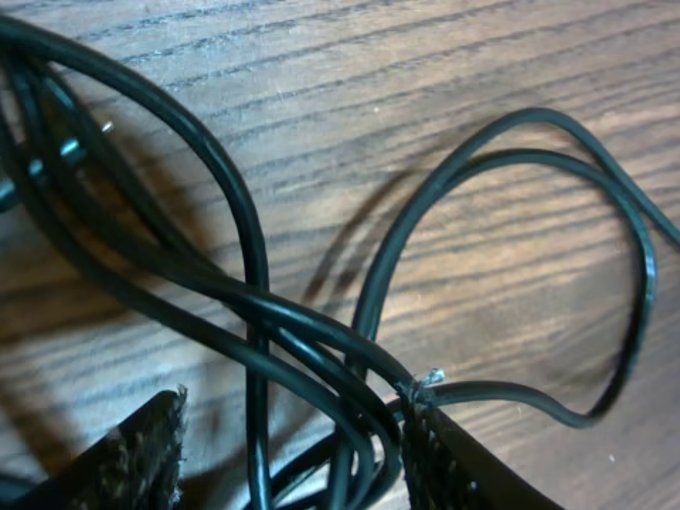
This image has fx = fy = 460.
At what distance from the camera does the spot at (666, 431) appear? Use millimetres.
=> Close to 215 mm.
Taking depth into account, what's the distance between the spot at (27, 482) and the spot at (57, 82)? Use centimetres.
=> About 9.7 cm, straight-line.
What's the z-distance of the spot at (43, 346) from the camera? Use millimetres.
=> About 104 mm from the camera.
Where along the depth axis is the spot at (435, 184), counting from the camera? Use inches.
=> Roughly 5.5 in from the viewpoint.
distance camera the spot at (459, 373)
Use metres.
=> Estimated at 0.159 m.
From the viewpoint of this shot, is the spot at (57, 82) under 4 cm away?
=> no
